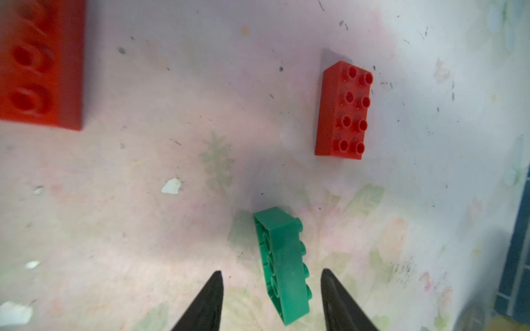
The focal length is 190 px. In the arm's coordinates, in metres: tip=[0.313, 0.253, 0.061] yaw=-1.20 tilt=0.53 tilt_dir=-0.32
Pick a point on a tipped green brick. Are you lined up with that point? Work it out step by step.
Tipped green brick: pixel (282, 266)
Where the gripper would land: (247, 240)
Error right in the picture ≈ 0.014 m
Error up in the picture ≈ -0.005 m
Picture right, in the arm's axes = (cos(yaw), sin(yaw)) = (cos(-1.20), sin(-1.20)) = (0.362, -0.932)
Picture up, in the arm's axes = (-sin(yaw), cos(yaw)) = (0.932, 0.362)
Move = error right * picture right + error up * picture up = 0.014 * (0.362, -0.932) + (-0.005) * (0.932, 0.362) = (0.000, -0.015) m
New position = tip + move = (0.313, 0.253) + (0.000, -0.015) = (0.313, 0.238) m
Length of the move = sqrt(0.000^2 + (-0.015)^2) = 0.015 m
Lined up (within 0.02 m)? 0.015 < 0.02, so yes
